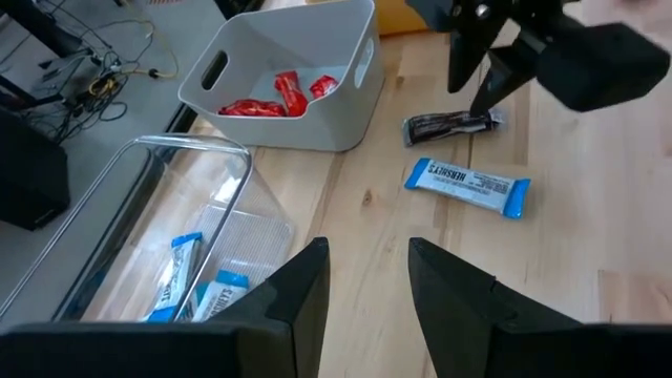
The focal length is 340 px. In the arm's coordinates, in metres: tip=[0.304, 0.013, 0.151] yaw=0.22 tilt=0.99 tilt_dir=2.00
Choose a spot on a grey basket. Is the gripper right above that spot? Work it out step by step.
Grey basket: at (316, 40)
Where the gripper would land: (424, 344)
Error right in the picture ≈ -0.073 m
Error up in the picture ≈ 0.320 m
Picture right, in the arm's axes = (cos(yaw), sin(yaw)) = (cos(0.22), sin(0.22)) = (0.976, 0.218)
Picture up, in the arm's axes = (-sin(yaw), cos(yaw)) = (-0.218, 0.976)
Move = error right · picture right + error up · picture up = -0.073 · (0.976, 0.218) + 0.320 · (-0.218, 0.976) = (-0.141, 0.296) m
New position = tip + move = (0.304, 0.013) + (-0.141, 0.296) = (0.163, 0.309) m
Length of the move = √((-0.141)² + 0.296²) = 0.328 m
Lined up (within 0.02 m)? 0.328 ≥ 0.02, so no
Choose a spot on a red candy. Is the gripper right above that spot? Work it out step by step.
Red candy: at (288, 87)
Where the gripper would land: (424, 344)
Error right in the picture ≈ -0.110 m
Error up in the picture ≈ 0.266 m
Picture right, in the arm's axes = (cos(yaw), sin(yaw)) = (cos(0.22), sin(0.22)) = (0.976, 0.218)
Picture up, in the arm's axes = (-sin(yaw), cos(yaw)) = (-0.218, 0.976)
Move = error right · picture right + error up · picture up = -0.110 · (0.976, 0.218) + 0.266 · (-0.218, 0.976) = (-0.165, 0.236) m
New position = tip + move = (0.304, 0.013) + (-0.165, 0.236) = (0.139, 0.249) m
Length of the move = √((-0.165)² + 0.236²) = 0.288 m
Lined up (within 0.02 m)? 0.288 ≥ 0.02, so no
